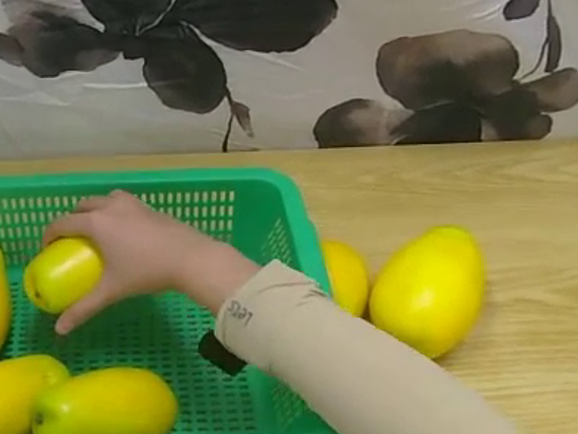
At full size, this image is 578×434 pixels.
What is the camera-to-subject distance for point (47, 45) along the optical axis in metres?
0.622

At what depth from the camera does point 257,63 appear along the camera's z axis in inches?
27.03

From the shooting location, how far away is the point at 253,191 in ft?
1.992

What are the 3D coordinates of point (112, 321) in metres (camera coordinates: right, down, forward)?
(-0.146, 0.098, 0.585)

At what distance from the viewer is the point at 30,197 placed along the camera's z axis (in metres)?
0.590

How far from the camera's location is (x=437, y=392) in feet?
1.210

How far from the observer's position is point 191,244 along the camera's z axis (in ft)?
1.522

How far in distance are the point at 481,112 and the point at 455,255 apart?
234 millimetres

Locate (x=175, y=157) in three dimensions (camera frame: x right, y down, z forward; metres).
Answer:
(-0.121, -0.070, 0.760)

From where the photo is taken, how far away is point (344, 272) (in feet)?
1.967

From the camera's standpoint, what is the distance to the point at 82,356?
565 millimetres

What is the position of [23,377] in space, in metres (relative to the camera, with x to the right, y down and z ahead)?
(-0.188, 0.130, 0.488)

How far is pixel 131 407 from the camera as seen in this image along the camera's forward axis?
1.567 ft

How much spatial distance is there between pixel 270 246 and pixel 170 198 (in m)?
0.111
